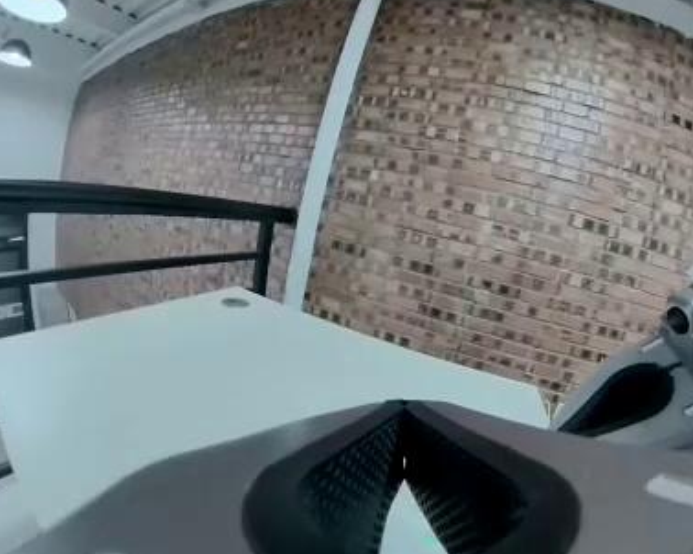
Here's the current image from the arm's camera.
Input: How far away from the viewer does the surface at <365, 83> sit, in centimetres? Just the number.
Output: 122.1
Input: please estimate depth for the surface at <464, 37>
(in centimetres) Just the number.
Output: 97.5
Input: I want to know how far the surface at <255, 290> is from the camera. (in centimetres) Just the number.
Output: 136.6
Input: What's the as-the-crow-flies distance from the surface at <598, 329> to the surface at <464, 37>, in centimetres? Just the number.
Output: 149.8
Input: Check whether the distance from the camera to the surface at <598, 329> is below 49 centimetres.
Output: no
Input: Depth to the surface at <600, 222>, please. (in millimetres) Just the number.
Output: 836
